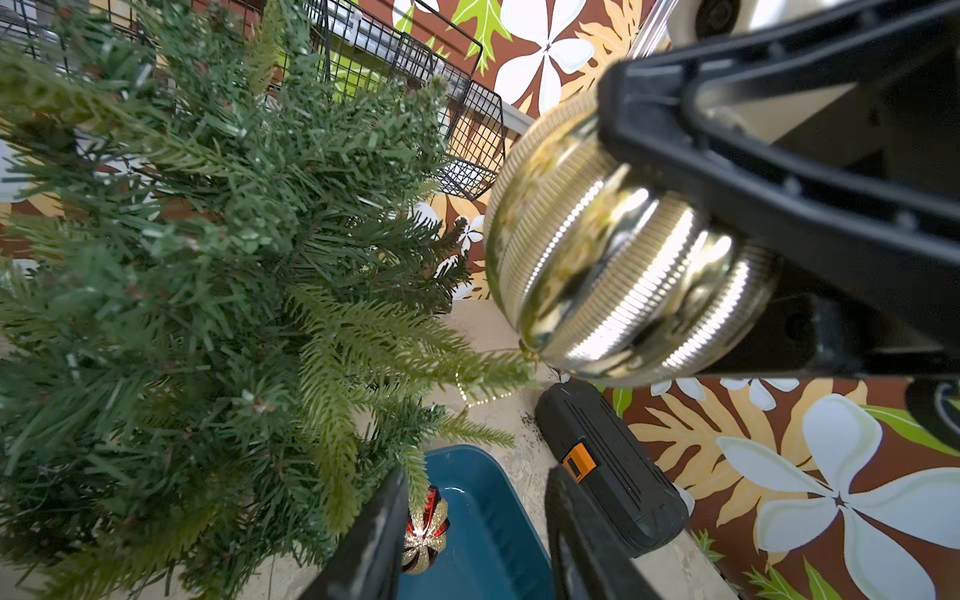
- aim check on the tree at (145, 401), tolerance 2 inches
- no
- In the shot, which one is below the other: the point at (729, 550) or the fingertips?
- the point at (729, 550)
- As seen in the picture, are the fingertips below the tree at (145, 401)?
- yes
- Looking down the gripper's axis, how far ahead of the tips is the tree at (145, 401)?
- 35 millimeters
